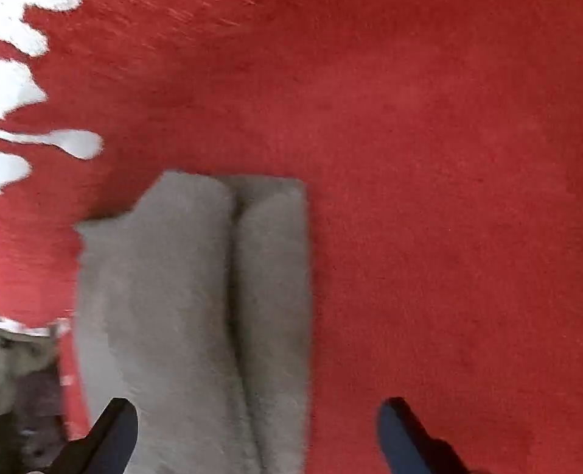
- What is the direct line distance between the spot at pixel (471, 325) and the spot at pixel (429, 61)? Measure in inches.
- 3.6 inches
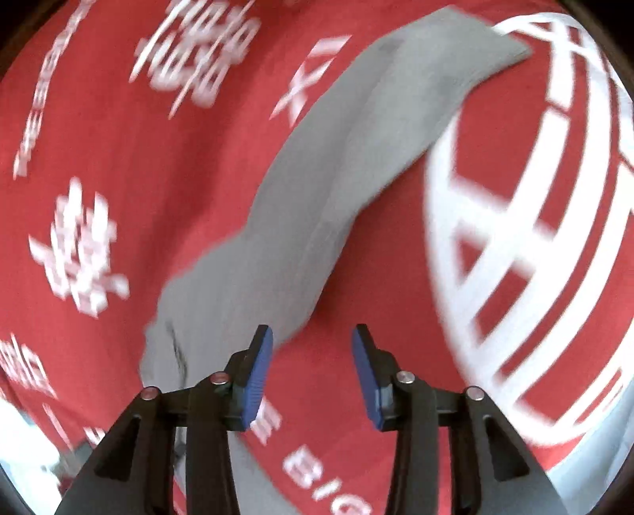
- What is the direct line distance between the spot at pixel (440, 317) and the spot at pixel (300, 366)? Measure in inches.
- 4.6 inches
